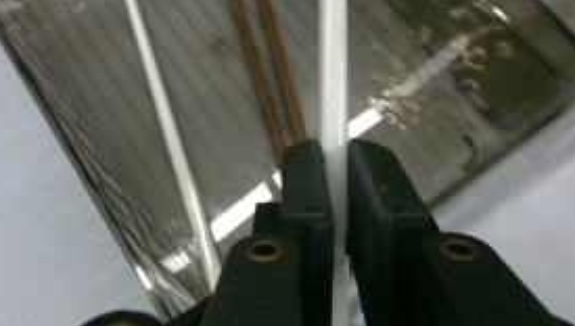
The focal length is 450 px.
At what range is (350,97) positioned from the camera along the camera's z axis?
0.766 ft

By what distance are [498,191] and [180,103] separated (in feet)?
0.54

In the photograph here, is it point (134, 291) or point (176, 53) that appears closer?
point (134, 291)

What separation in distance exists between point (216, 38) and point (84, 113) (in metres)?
0.08

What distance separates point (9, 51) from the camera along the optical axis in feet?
0.50

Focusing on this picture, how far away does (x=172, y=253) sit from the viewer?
0.21 m

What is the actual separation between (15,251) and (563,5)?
314mm

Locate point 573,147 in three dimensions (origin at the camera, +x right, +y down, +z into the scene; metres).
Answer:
(0.146, -0.008, 0.227)

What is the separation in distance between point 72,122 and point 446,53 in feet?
0.65

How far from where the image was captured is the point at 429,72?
236 mm

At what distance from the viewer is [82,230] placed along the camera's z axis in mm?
219

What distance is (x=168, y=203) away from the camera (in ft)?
0.71

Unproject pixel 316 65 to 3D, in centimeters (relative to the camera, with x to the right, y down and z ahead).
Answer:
(1.6, -5.2, 23.8)

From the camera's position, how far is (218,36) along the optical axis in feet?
0.80

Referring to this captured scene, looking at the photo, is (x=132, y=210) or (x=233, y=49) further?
(x=233, y=49)

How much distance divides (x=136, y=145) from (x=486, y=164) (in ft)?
0.57

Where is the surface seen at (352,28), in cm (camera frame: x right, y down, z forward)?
(3.5, -7.4, 24.3)

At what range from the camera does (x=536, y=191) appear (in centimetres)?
22.1

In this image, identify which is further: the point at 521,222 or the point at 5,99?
the point at 5,99

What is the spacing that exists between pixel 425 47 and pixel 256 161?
0.11 meters

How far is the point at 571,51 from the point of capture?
0.523 feet
